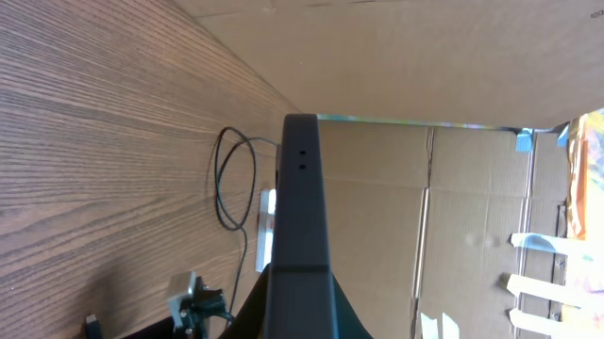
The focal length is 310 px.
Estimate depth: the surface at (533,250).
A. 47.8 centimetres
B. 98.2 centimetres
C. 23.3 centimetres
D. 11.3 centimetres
B. 98.2 centimetres
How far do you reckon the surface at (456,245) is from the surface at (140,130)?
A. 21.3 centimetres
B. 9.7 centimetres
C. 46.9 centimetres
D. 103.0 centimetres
D. 103.0 centimetres
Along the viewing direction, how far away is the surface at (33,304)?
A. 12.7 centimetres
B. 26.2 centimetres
B. 26.2 centimetres
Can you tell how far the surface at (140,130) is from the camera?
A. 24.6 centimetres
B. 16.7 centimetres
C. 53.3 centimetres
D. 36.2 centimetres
D. 36.2 centimetres
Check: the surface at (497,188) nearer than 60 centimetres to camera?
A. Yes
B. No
B. No
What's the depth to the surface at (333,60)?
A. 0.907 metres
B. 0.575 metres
B. 0.575 metres
